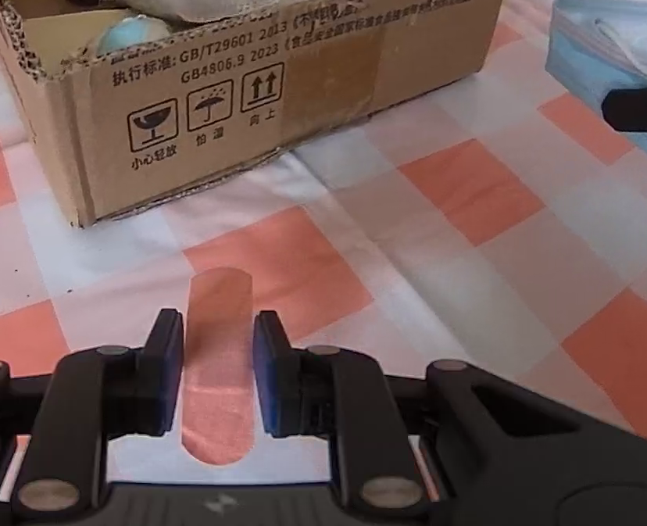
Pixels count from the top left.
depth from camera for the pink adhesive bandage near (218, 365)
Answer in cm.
I'd estimate 14.7 cm.

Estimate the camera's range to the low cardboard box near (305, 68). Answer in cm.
Roughly 23.3 cm from the viewpoint.

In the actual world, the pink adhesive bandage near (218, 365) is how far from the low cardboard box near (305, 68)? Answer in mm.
Straight line: 138 mm.

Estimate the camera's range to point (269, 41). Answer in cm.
Point (269, 41) sits about 20.9 cm away.

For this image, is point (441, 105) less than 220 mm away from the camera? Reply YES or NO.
NO.

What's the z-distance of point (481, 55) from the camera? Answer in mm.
I'd say 317 mm.

